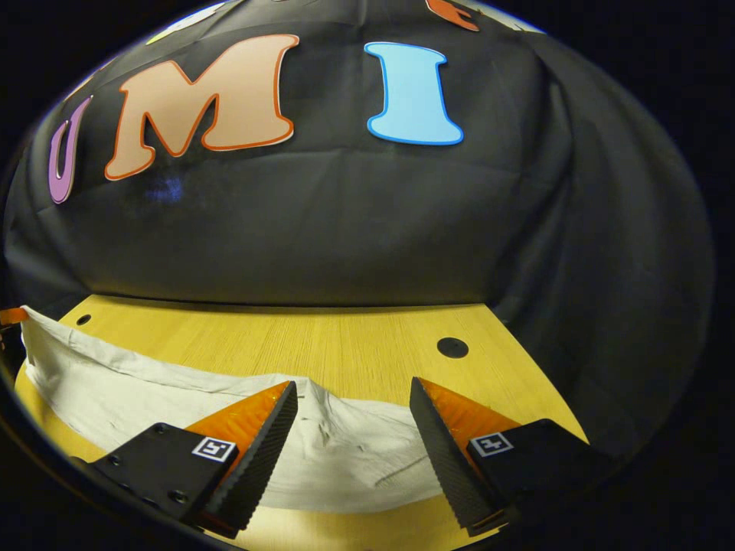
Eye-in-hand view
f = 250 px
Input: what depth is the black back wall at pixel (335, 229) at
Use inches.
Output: Roughly 15.0 in from the viewpoint.
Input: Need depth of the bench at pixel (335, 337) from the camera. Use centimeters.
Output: The bench at pixel (335, 337) sits about 40.1 cm away.
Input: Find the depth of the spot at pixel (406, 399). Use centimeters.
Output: I'd say 27.6 cm.
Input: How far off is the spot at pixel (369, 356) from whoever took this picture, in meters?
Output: 0.358 m or so.
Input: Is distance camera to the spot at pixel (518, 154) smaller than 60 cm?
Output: Yes.
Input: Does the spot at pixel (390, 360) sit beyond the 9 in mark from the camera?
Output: Yes.
